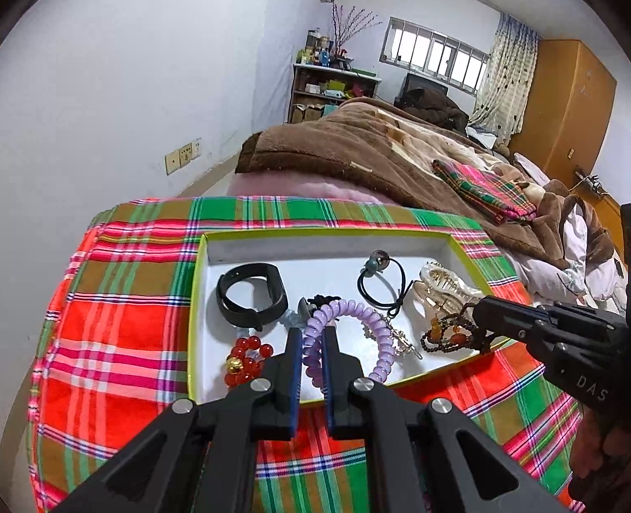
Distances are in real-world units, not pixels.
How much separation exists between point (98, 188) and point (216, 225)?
68.3 cm

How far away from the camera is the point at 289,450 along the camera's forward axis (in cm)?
12.7

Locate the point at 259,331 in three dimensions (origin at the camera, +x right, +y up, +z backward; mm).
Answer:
(-41, -54, -176)

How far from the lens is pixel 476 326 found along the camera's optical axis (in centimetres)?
14.4

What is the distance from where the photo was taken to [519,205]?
2.158 ft

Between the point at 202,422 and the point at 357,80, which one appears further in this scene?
the point at 357,80

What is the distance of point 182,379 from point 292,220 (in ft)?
0.691

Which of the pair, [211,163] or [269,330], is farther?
[211,163]

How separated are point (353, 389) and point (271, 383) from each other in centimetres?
2.8

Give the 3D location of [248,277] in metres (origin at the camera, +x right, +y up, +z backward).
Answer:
(-0.058, -0.017, -0.214)

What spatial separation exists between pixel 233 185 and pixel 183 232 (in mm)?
197

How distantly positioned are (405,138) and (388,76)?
1836 mm

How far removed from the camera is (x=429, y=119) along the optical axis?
5.762ft

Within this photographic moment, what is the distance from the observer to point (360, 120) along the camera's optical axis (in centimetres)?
67.2

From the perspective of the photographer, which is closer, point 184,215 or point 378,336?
point 378,336

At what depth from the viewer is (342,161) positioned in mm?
418

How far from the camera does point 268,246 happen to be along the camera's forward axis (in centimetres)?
23.6

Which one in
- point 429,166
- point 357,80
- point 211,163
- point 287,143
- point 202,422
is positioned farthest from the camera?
point 357,80

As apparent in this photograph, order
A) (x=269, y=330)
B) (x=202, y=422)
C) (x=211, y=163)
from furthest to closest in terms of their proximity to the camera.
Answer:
(x=211, y=163), (x=269, y=330), (x=202, y=422)

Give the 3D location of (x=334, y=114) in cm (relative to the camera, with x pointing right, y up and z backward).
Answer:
(7.5, 53.2, -84.8)

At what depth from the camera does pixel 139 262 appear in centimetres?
21.1

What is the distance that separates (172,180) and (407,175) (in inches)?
37.10

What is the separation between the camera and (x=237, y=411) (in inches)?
2.48
